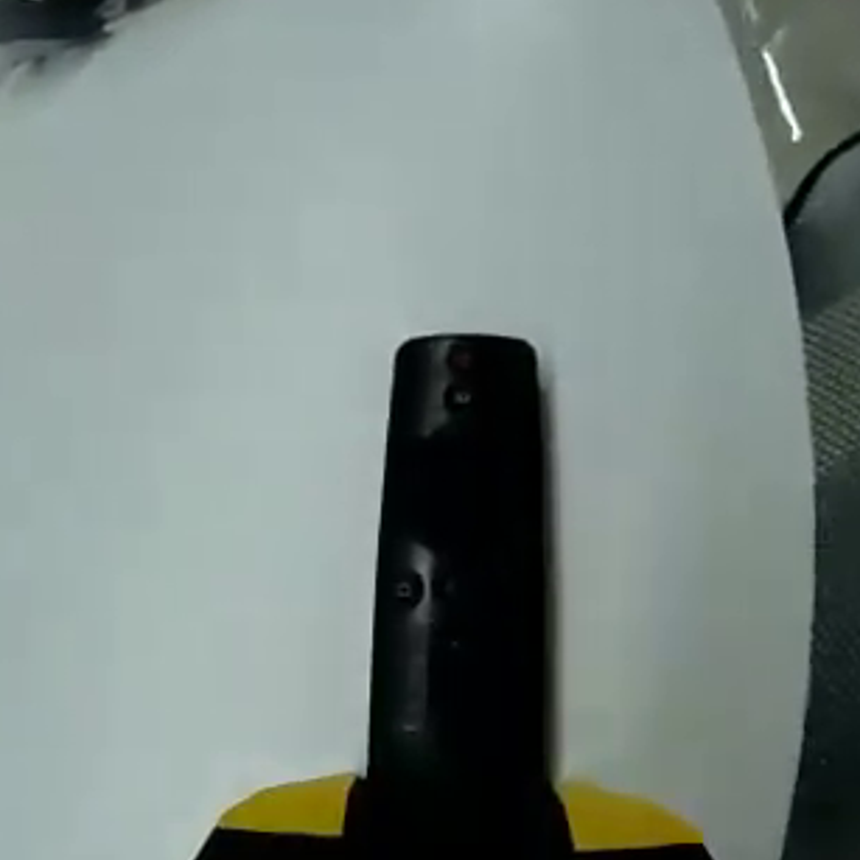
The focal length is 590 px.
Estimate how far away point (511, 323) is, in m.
0.174
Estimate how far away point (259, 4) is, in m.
0.284
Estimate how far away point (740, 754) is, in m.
0.127
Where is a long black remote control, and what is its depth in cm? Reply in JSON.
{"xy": [455, 791], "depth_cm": 10.6}
